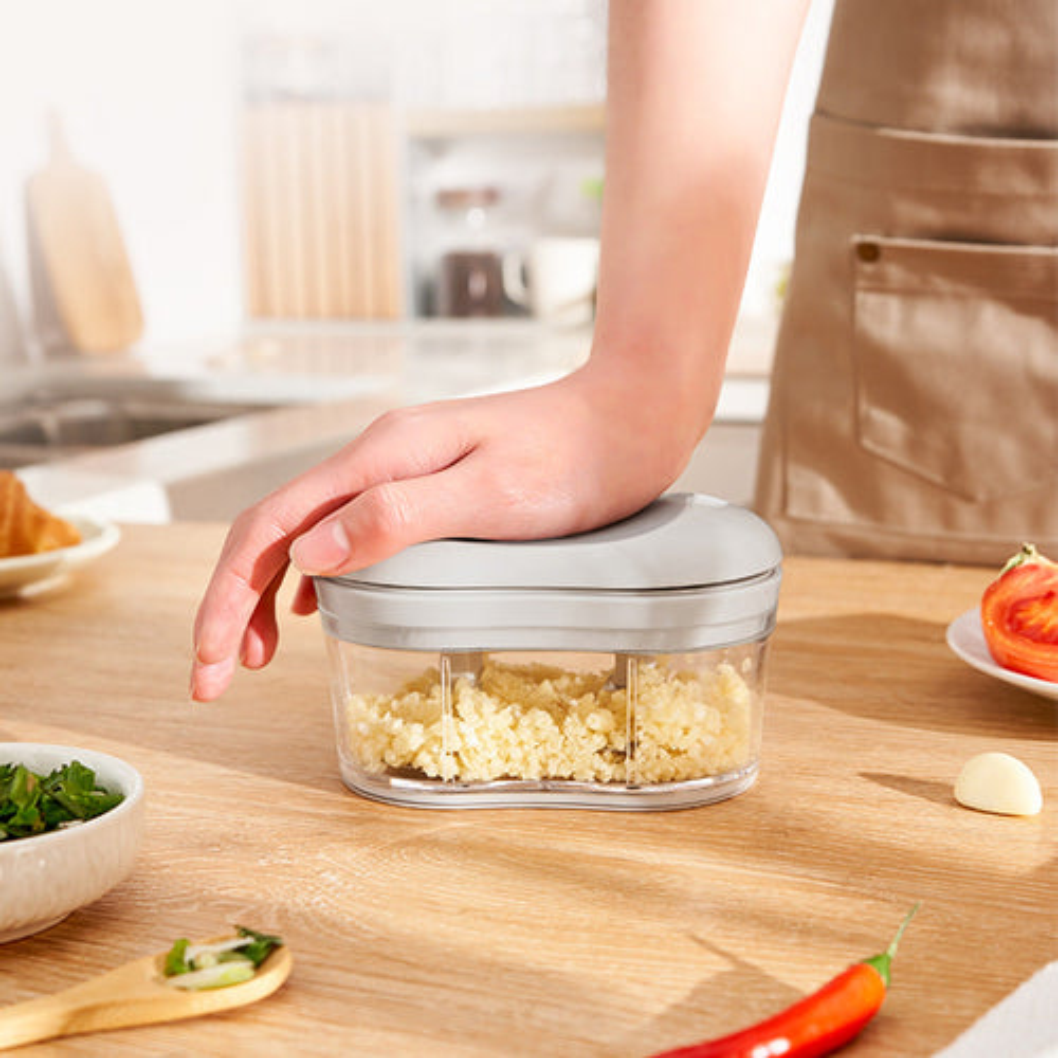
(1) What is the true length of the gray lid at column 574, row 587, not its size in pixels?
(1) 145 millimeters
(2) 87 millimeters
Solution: 1
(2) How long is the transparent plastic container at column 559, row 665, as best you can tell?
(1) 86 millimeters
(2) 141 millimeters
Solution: 2
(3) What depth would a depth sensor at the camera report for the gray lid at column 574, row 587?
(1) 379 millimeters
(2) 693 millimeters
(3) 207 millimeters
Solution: 2
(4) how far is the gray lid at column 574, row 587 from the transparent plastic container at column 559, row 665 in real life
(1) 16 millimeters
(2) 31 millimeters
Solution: 2
